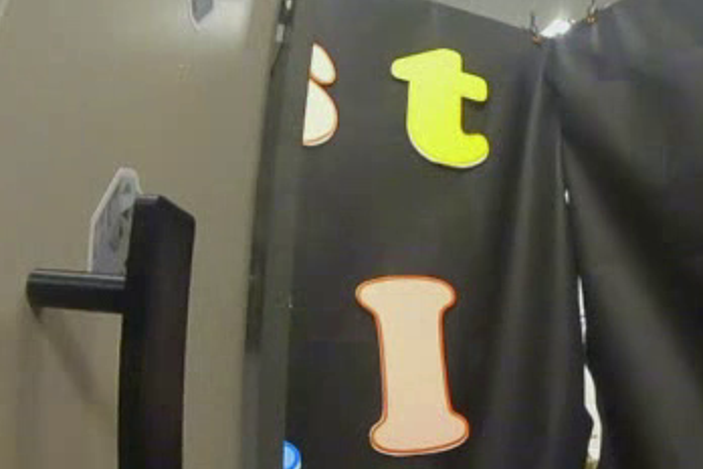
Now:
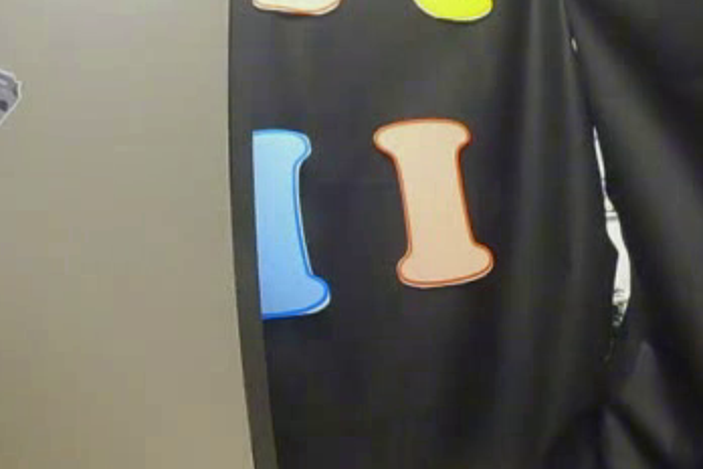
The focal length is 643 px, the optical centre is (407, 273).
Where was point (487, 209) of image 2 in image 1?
[466, 374]
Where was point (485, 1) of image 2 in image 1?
[482, 145]
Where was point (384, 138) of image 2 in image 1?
[367, 294]
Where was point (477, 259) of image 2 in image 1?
[452, 428]
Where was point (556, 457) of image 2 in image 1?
out of view
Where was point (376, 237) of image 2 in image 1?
[351, 400]
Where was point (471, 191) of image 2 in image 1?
[452, 355]
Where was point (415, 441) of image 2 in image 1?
out of view
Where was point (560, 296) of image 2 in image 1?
[531, 466]
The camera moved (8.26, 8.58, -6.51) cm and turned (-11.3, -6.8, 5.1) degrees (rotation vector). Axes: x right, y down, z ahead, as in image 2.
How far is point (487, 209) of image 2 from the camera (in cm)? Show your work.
Same point in image 1: (466, 374)
Lens distortion: too large to triangulate
Estimated depth ≈ 106.4 cm
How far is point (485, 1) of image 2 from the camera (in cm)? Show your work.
Same point in image 1: (482, 145)
Lens distortion: too large to triangulate
Estimated depth ≈ 110.3 cm
